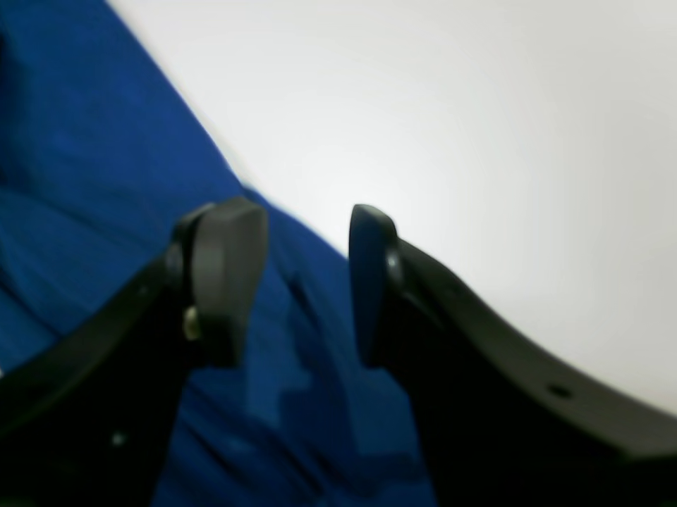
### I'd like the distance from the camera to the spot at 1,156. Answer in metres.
About 0.19 metres.

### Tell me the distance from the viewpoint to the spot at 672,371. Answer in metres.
About 0.22 metres.

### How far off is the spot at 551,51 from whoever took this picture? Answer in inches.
About 9 inches.

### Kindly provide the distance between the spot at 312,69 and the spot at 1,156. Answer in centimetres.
About 17 centimetres.

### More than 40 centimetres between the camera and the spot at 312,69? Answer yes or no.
No.

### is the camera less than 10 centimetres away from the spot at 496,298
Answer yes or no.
No.

